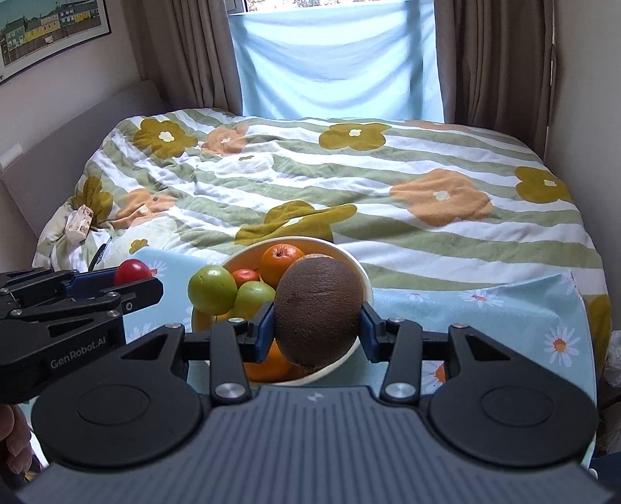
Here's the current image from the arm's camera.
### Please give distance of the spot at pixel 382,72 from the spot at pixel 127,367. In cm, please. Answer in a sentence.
Measured in 3D, the distance from the spot at pixel 382,72 to the spot at pixel 127,367 is 154.7 cm.

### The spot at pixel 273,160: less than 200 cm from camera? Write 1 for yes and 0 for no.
1

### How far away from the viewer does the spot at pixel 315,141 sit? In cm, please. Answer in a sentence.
Measured from the camera, the spot at pixel 315,141 is 106.5 cm away.

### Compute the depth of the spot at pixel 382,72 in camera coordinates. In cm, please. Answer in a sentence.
Relative to the camera, the spot at pixel 382,72 sits at a depth of 127.0 cm.

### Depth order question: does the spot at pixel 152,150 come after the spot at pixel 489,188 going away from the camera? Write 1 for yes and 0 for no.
1

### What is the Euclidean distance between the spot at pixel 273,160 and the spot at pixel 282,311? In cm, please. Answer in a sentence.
The straight-line distance between the spot at pixel 273,160 and the spot at pixel 282,311 is 94.2 cm.

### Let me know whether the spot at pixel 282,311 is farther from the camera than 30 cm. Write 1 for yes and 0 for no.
0

